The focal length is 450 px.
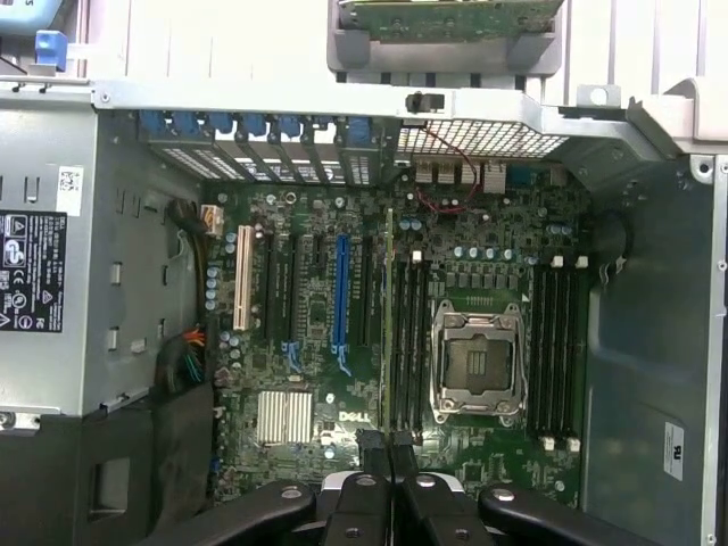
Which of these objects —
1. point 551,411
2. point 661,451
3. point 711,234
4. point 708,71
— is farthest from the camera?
point 708,71

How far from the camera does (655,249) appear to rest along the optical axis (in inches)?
11.11

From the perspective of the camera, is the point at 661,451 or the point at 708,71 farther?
the point at 708,71

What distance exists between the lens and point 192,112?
0.839 ft

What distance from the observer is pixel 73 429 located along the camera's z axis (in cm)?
23.0

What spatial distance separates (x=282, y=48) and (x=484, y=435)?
0.38 m

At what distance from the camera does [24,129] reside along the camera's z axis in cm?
23.5

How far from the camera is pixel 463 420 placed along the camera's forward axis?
0.37m

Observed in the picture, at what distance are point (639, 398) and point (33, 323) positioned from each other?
0.37m

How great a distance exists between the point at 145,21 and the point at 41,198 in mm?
255

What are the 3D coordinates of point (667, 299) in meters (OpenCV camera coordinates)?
(0.183, 0.013, 0.266)

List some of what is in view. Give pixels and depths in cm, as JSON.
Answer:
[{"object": "motherboard", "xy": [477, 264], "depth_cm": 37.4}]

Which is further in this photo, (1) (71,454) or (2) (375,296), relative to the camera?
(2) (375,296)

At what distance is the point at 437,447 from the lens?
0.37 meters

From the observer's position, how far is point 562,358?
370mm

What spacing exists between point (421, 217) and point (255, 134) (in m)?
0.16

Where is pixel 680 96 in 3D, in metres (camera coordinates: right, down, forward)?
(0.167, -0.096, 0.232)

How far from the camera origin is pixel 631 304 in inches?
12.28
